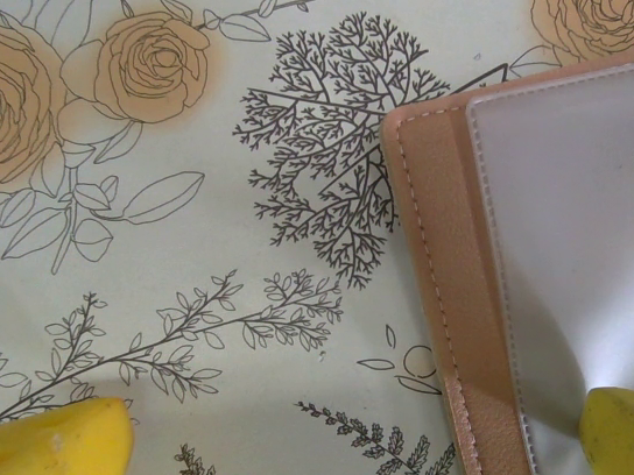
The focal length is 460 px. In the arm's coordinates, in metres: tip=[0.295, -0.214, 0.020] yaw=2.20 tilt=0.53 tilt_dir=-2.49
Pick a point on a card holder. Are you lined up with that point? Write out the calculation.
Card holder: at (556, 191)
Where the gripper would land: (355, 408)
Gap right in the picture ~ 0.042 m
Gap up in the picture ~ 0.045 m
Picture right, in the arm's axes = (cos(yaw), sin(yaw)) = (cos(2.20), sin(2.20)) = (-0.589, 0.808)
Picture up, in the arm's axes = (-sin(yaw), cos(yaw)) = (-0.808, -0.589)
Move = gap right * picture right + gap up * picture up = 0.042 * (-0.589, 0.808) + 0.045 * (-0.808, -0.589) = (-0.061, 0.007) m
Target = tip + move = (0.295, -0.214) + (-0.061, 0.007) = (0.234, -0.207) m
Length of the move = sqrt((-0.061)**2 + 0.007**2) = 0.061 m
Lined up (within 0.02 m)? 0.061 >= 0.02, so no
